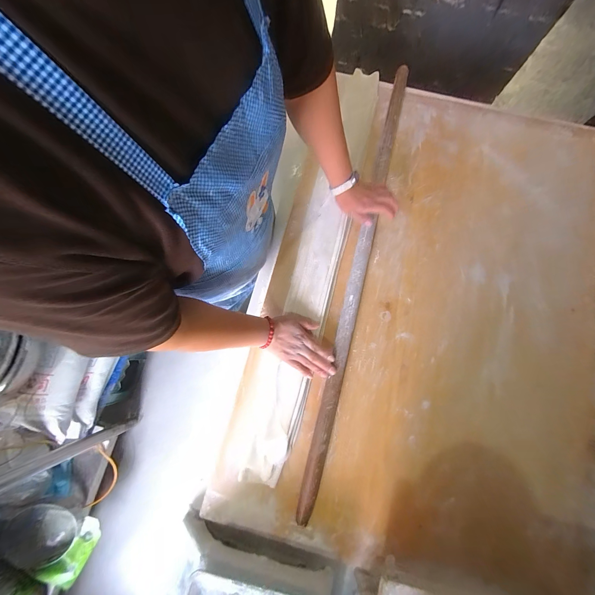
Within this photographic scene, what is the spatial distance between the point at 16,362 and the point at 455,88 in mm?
2010

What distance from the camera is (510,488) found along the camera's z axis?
0.533 meters

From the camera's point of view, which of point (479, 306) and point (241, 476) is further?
point (479, 306)

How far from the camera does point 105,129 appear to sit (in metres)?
0.154

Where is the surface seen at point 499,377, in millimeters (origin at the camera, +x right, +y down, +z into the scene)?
(469, 187, 582)

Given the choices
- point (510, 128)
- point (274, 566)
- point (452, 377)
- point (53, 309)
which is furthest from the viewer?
point (510, 128)

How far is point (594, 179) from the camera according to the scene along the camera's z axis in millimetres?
690

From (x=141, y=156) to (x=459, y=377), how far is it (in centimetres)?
69.9

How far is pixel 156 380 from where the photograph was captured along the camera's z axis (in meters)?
1.402

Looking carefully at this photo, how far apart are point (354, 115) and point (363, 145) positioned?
0.113 metres

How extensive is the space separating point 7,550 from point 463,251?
190.3 cm

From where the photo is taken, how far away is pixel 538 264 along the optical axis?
64.3 cm

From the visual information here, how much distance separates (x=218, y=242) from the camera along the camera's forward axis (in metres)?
0.286

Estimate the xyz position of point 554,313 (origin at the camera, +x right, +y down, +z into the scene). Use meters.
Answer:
(0.638, 0.039, 0.621)

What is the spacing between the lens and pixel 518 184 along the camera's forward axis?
0.684 m

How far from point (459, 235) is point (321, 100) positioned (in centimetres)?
48.1

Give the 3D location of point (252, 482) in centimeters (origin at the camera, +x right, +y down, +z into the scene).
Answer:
(-9.5, 39.2, 53.1)

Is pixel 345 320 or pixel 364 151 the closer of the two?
pixel 345 320

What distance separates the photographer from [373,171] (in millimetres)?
685

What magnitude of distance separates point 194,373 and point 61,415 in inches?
29.40

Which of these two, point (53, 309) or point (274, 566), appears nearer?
point (53, 309)

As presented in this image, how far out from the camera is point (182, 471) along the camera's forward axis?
4.283 ft

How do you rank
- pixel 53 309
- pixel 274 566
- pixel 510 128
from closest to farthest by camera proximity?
pixel 53 309 < pixel 274 566 < pixel 510 128
